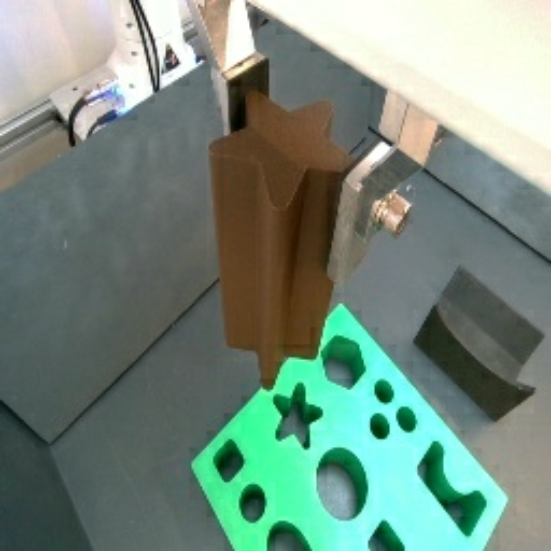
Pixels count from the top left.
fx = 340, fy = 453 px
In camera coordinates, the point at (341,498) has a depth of thirty-eight centimetres.
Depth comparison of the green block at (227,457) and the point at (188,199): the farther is the point at (188,199).
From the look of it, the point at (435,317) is forty-one centimetres from the camera.
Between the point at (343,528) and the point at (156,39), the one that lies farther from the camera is the point at (156,39).
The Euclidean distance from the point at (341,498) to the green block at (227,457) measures thirteen centimetres.
